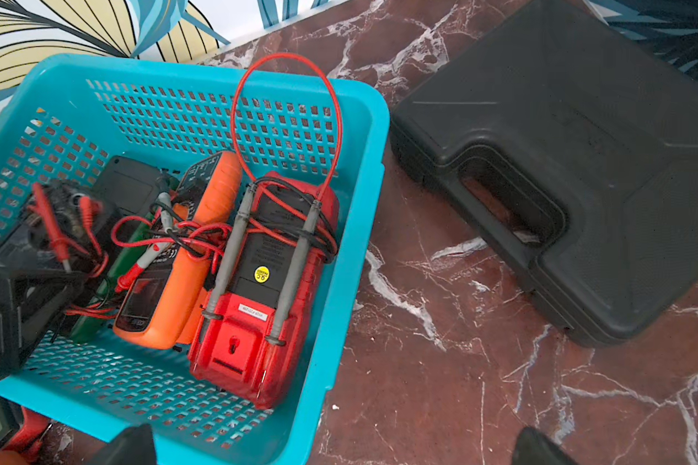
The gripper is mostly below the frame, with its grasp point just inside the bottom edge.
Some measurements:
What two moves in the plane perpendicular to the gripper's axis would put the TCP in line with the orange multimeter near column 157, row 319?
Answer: 12.9 cm left, then 9.1 cm down
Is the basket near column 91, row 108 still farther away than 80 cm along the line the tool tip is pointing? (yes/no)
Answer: no
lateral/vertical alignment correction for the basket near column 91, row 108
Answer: 24.9 cm left, then 2.3 cm up
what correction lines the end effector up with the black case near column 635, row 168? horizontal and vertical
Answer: 21.7 cm right, then 0.9 cm up
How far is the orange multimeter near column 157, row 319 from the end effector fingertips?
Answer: about 22.5 cm
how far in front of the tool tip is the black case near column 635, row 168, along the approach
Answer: about 19.4 cm
